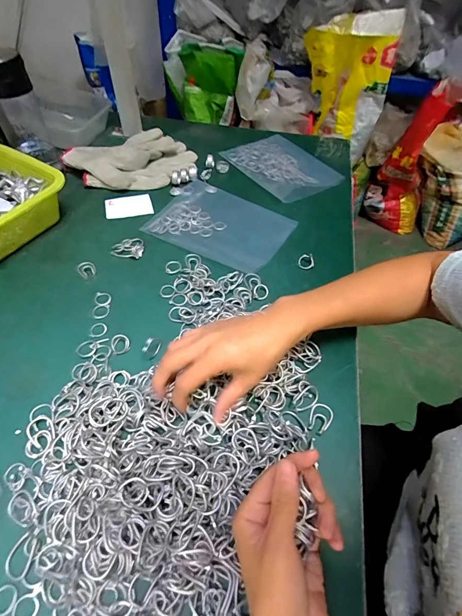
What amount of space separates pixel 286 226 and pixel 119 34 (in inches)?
17.78

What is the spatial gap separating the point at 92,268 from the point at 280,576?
0.402m

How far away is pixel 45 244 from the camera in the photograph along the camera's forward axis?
49.6 centimetres

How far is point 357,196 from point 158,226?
1.344 m

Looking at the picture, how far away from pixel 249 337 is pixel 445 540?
20.0 centimetres

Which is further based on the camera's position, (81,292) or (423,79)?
(423,79)

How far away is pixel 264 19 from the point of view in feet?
4.925

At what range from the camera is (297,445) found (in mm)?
334

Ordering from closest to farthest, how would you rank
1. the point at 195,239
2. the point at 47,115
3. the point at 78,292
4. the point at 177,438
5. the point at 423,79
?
the point at 177,438
the point at 78,292
the point at 195,239
the point at 47,115
the point at 423,79

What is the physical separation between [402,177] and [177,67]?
1.097 metres

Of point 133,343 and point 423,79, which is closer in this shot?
point 133,343

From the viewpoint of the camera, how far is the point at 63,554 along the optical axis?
0.908 feet

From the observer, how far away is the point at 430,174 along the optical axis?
149.3cm

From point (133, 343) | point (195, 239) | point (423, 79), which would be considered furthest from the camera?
point (423, 79)

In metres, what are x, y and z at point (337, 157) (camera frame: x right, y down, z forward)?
(0.209, -0.295, 0.655)

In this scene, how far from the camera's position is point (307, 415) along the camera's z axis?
352mm

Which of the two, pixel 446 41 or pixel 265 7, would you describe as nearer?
pixel 446 41

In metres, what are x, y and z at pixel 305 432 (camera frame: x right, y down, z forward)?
(0.074, 0.124, 0.341)

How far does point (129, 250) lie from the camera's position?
0.486m

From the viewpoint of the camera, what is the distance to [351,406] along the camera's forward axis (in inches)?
14.41

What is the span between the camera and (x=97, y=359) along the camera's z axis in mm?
384

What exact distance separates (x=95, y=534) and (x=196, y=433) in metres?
0.111

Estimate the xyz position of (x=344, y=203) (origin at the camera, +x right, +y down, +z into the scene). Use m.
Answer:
(0.187, -0.174, 0.555)
